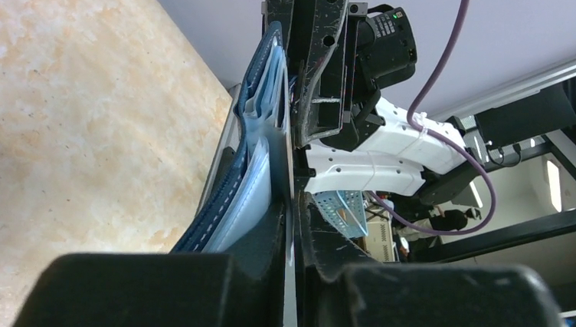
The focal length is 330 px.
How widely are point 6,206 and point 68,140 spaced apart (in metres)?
0.090

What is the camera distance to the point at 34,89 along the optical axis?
1.063 feet

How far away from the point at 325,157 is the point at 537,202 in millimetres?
4719

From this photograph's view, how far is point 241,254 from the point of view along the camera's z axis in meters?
0.079

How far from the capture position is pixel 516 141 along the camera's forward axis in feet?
2.737

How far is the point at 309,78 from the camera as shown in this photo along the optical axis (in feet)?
0.649

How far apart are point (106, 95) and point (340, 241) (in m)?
0.404

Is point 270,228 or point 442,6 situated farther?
point 442,6

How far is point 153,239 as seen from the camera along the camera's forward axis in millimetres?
389

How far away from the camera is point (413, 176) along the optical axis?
49.8 centimetres

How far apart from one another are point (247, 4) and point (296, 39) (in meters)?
0.474

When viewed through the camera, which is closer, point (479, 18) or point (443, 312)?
point (443, 312)

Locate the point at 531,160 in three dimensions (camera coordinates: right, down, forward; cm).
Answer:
(330.3, -4.7, 437.8)

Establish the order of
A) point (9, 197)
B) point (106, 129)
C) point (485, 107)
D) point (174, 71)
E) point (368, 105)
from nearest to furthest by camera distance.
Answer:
1. point (9, 197)
2. point (368, 105)
3. point (106, 129)
4. point (174, 71)
5. point (485, 107)

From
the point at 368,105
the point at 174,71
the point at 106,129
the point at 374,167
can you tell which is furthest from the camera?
the point at 174,71

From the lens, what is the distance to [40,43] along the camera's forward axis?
1.138ft

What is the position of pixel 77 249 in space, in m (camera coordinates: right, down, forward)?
(-0.195, 0.079, 0.310)

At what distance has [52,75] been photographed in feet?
1.135

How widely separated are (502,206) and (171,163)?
4.714m

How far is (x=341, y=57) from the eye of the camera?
0.235 m

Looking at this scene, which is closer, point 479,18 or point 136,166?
point 136,166

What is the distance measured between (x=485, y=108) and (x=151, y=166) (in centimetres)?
73.7

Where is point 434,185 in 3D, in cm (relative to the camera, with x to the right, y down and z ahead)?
(22.6, 3.3, 50.4)
